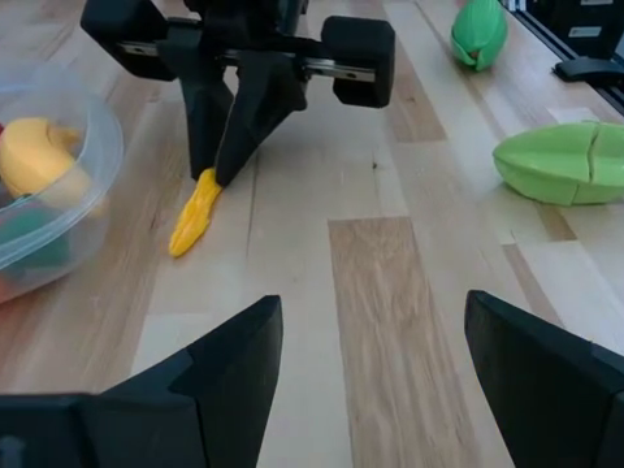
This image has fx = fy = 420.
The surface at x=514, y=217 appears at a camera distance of 0.239 metres.
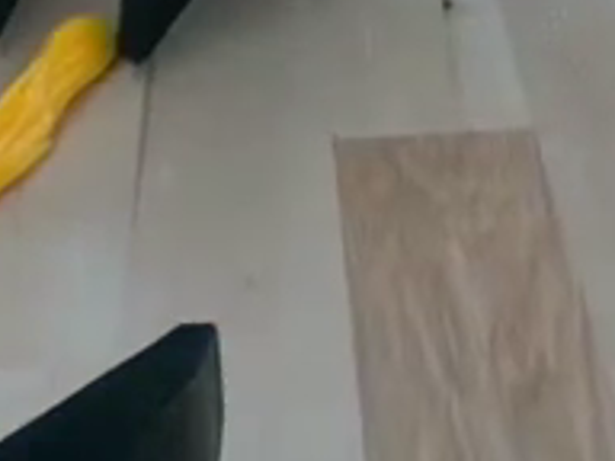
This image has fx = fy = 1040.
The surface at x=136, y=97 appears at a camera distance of 0.252 metres.
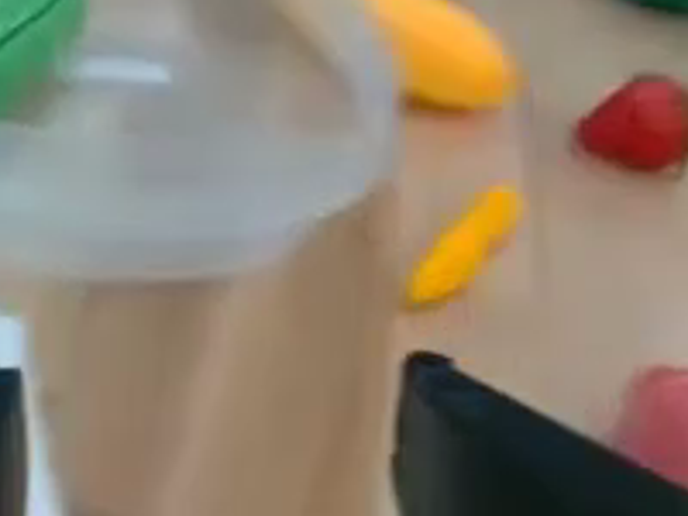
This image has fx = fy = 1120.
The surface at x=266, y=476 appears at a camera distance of 0.260 metres.
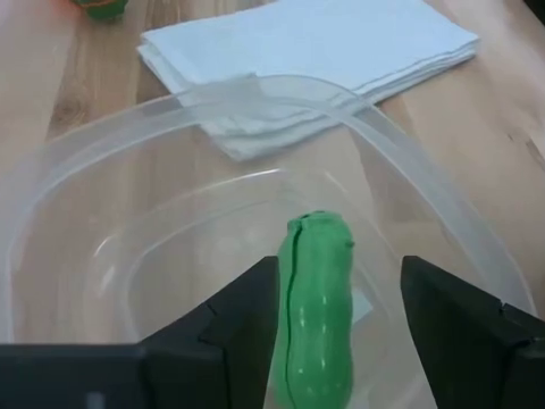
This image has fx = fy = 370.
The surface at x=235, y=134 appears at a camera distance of 0.205 metres.
